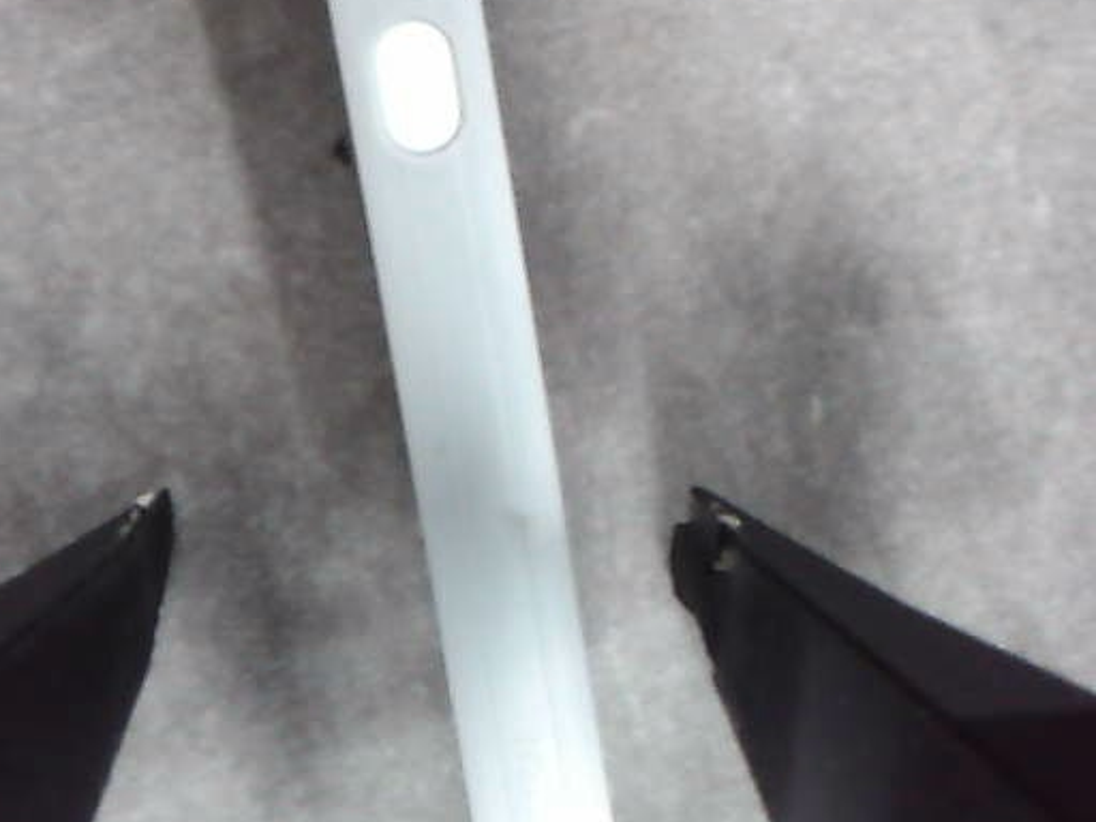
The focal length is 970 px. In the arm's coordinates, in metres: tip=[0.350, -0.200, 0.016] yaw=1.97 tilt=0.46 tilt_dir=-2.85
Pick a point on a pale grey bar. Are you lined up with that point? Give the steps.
Pale grey bar: at (467, 414)
Where the gripper would land: (426, 525)
Error right in the picture ≈ 0.004 m
Error up in the picture ≈ 0.016 m
Picture right, in the arm's axes = (cos(yaw), sin(yaw)) = (cos(1.97), sin(1.97)) = (-0.389, 0.921)
Picture up, in the arm's axes = (-sin(yaw), cos(yaw)) = (-0.921, -0.389)
Move = error right * picture right + error up * picture up = 0.004 * (-0.389, 0.921) + 0.016 * (-0.921, -0.389) = (-0.016, -0.003) m
Goal = tip + move = (0.350, -0.200) + (-0.016, -0.003) = (0.334, -0.203) m
Length of the move = sqrt((-0.016)^2 + (-0.003)^2) = 0.016 m
Lined up (within 0.02 m)? 0.016 < 0.02, so yes
